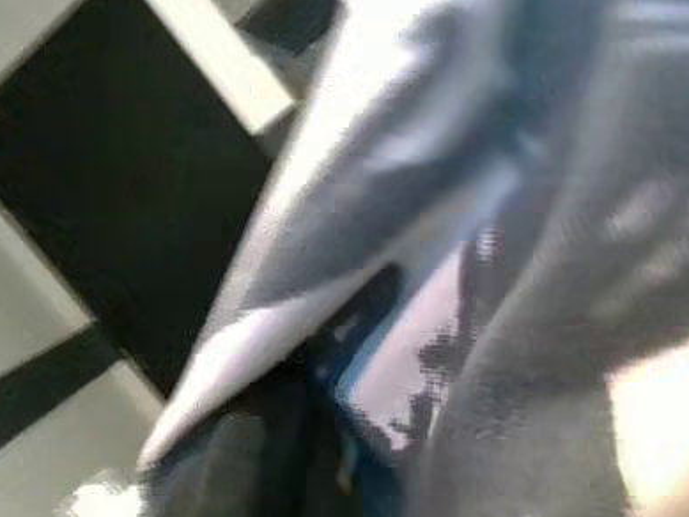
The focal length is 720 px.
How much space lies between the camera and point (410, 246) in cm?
8.1

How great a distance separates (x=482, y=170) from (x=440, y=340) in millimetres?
18

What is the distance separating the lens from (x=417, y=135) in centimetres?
7.7

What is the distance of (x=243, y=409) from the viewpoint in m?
0.078

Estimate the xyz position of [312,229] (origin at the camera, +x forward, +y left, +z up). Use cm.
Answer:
(8.1, 0.4, 0.3)

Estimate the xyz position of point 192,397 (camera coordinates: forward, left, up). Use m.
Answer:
(0.086, 0.018, -0.017)

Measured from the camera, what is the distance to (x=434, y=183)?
7.8 cm

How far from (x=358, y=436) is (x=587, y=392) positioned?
0.034 metres

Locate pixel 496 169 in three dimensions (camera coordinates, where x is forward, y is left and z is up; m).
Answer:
(0.075, -0.016, 0.009)

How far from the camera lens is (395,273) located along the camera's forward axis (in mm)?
82

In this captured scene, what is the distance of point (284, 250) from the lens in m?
0.084

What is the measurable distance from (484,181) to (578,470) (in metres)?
0.032

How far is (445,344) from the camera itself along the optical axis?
0.075 metres

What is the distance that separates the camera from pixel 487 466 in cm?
6.2

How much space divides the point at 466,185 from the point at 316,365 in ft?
0.090

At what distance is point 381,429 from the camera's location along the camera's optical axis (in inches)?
3.19
